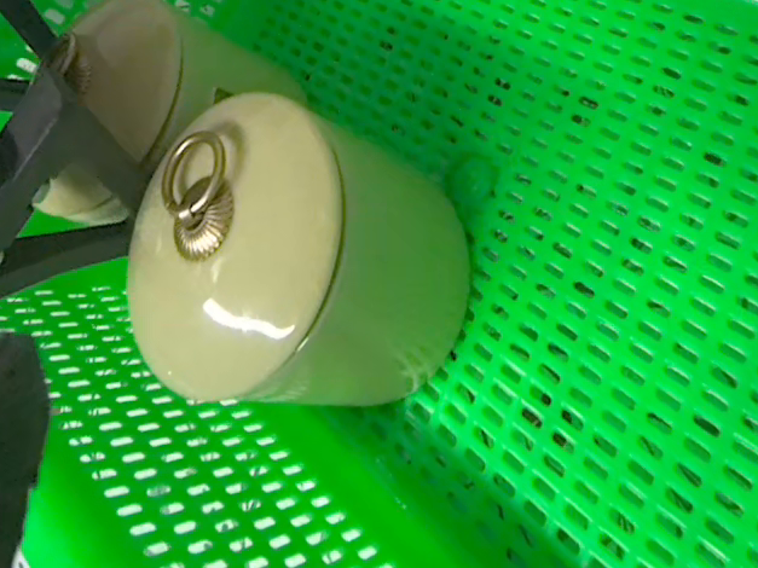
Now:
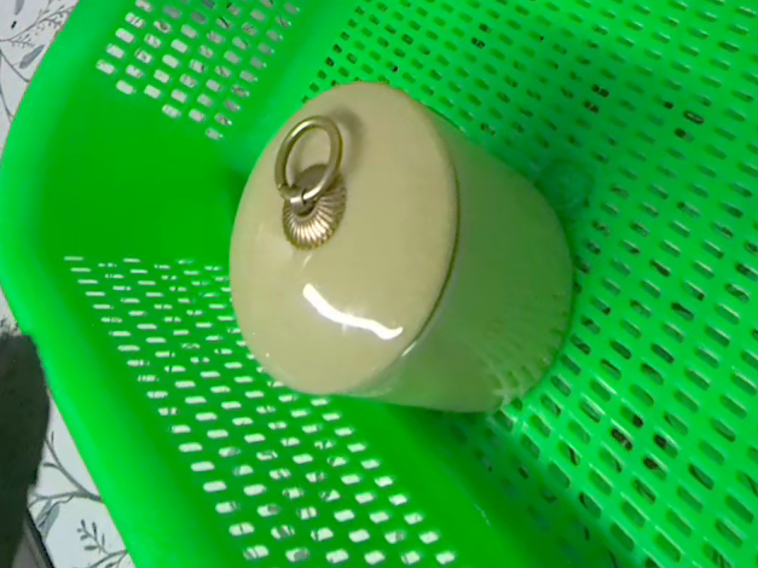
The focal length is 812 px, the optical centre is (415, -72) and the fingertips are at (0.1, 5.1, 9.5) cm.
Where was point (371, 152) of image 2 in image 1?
[255, 162]
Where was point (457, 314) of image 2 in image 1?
[361, 311]
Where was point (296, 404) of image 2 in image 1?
[216, 419]
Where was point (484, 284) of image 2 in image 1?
[386, 280]
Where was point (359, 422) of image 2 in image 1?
[280, 429]
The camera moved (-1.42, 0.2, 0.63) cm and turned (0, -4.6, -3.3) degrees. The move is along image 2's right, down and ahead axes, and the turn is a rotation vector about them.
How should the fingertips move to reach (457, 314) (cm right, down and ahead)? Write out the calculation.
In image 1: (361, 311)
Lens distortion: small
With the camera's turn undone = (361, 311) rotated by (0, 4.6, 3.3) degrees = (404, 308)
Shift in x = 404 − 457 = -53 px
Pixels from centre = 404 − 415 = -11 px
Depth = (focal length × move right − pixels from centre × move ahead) / shift = (812 × (-1.42) − (-11) × 0.63) / (-53) = (-1153.04 − (-6.93)) / (-53) = -1146.11 / (-53) = 21.6 cm
Right of the camera ≈ 1.1 cm
Down from the camera ≈ 9.6 cm
From the fingertips = (right, down, depth) − fingertips = (1.1, 9.6, 21.6) − (0.1, 5.1, 9.5) = (1.0, 4.5, 12.1) cm
Would the fingertips close on that exact spot? no
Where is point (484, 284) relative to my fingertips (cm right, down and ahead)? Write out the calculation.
In image 1: (386, 280)
Lens distortion: small
With the camera's turn undone = (386, 280) rotated by (0, 4.6, 3.3) degrees = (431, 279)
Shift in x = 431 − 484 = -53 px
Pixels from centre = 431 − 415 = 16 px
Depth = (focal length × move right − pixels from centre × move ahead) / shift = (812 × (-1.42) − 16 × 0.63) / (-53) = (-1153.04 − 10.08) / (-53) = -1163.12 / (-53) = 21.9 cm
Right of the camera ≈ 1.8 cm
Down from the camera ≈ 9.0 cm
From the fingertips = (right, down, depth) − fingertips = (1.8, 9.0, 21.9) − (0.1, 5.1, 9.5) = (1.7, 3.9, 12.4) cm
Would the fingertips close on that exact spot? no
